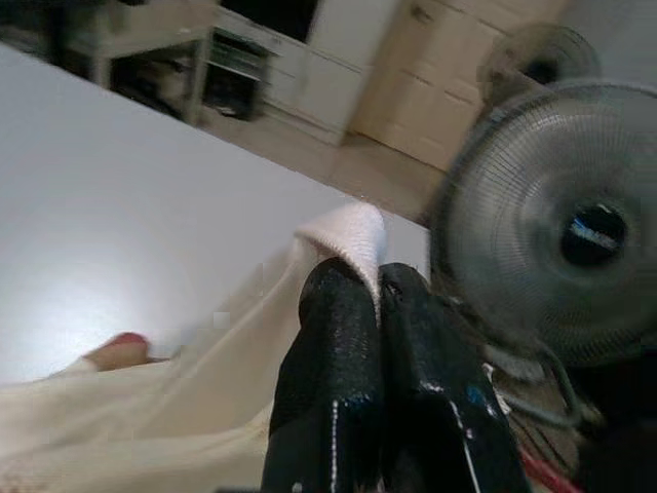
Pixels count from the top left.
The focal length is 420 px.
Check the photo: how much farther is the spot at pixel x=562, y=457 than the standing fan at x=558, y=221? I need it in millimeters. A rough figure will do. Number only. 107
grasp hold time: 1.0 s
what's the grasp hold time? 1.0 s
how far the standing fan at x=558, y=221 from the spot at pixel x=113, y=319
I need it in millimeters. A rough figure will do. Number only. 693
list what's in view A black gripper, a cream cloth, a white tabletop, round fans, a door, white cabinets and a tiled floor.
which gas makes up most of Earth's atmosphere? nitrogen
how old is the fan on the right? can't tell from a photo
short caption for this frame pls Black gripper holding pale cloth over a table
